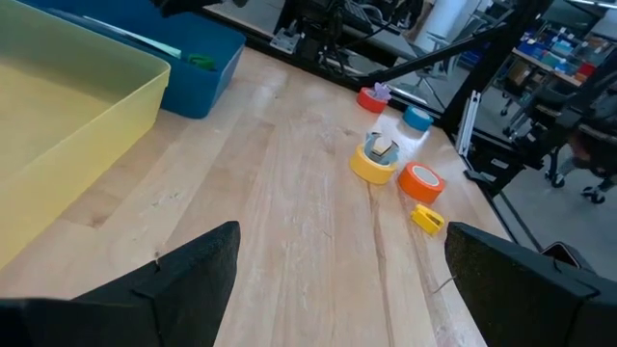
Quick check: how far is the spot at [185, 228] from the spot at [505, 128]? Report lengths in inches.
roughly 184.1 in
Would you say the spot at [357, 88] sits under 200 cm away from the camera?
yes
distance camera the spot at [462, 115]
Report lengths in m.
That's 0.708 m.
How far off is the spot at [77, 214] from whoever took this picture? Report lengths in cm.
The camera is 22.7 cm from the spot at [77, 214].
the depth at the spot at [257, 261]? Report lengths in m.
Maybe 0.256 m.
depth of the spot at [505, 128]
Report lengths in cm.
It's 404.9 cm away.
